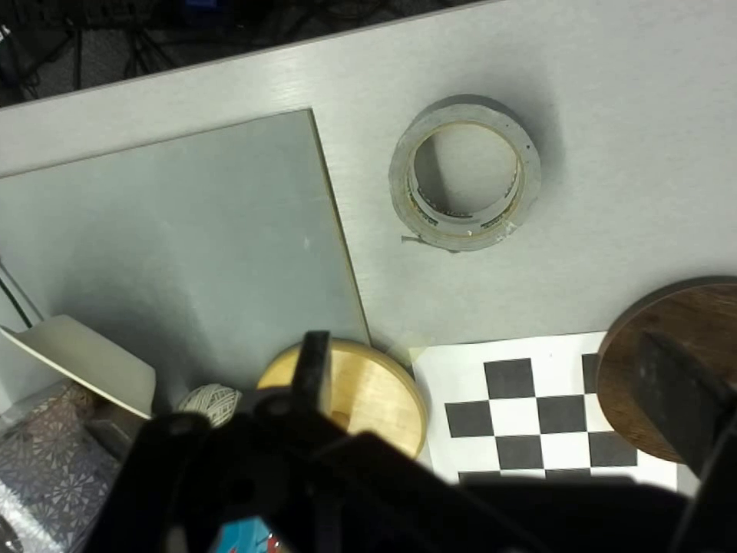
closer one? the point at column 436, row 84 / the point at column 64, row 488 The point at column 436, row 84.
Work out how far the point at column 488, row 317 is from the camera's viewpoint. 46.9 cm.
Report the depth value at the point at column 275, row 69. 41.4 cm.
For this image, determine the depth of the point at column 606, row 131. 39.2 cm.
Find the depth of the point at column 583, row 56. 37.5 cm.
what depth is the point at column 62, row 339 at 44.3 cm.
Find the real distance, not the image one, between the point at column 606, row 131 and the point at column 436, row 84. 12.3 cm.
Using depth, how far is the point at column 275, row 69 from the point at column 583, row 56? 21.6 cm.
